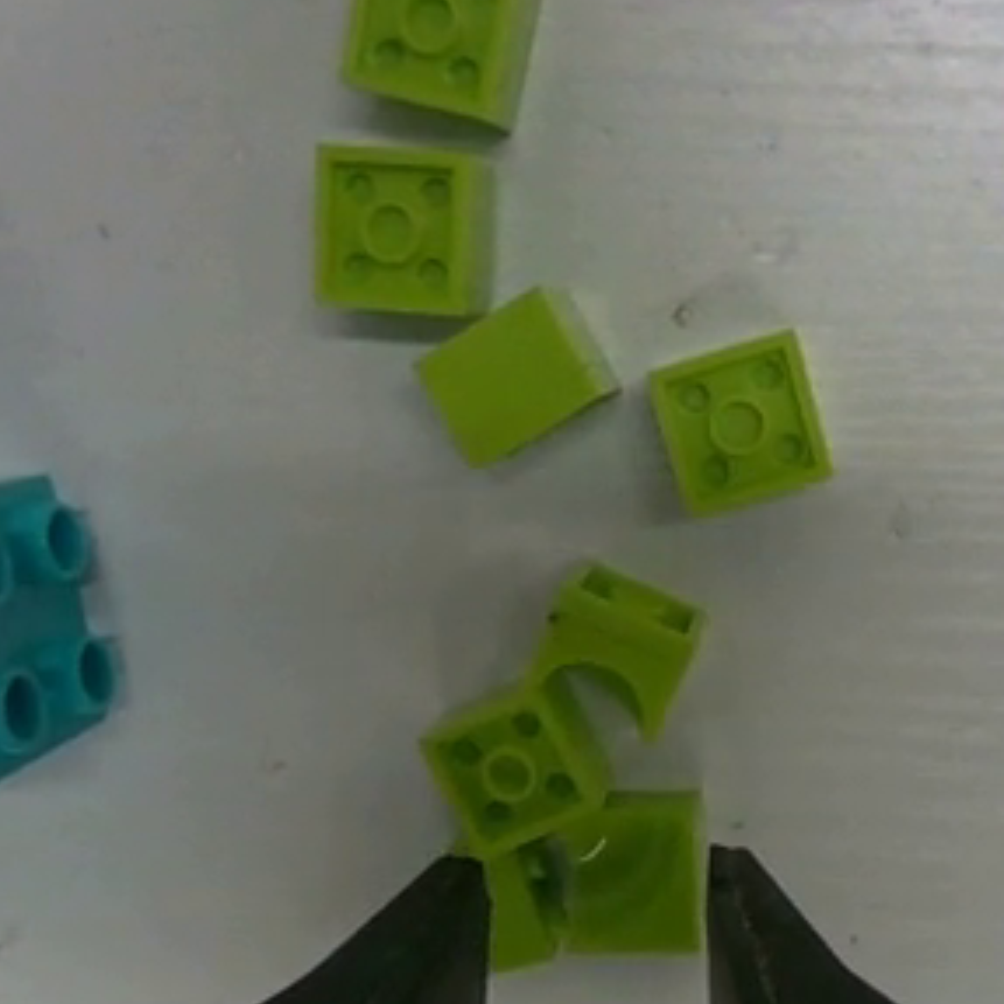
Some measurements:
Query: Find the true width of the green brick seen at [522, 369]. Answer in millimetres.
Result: 17 mm
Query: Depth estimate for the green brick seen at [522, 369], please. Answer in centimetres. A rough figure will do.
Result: 14 cm
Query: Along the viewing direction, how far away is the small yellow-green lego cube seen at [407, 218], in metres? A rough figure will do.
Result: 0.14 m
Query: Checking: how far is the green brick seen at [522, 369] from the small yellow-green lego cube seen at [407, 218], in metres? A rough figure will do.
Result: 0.02 m
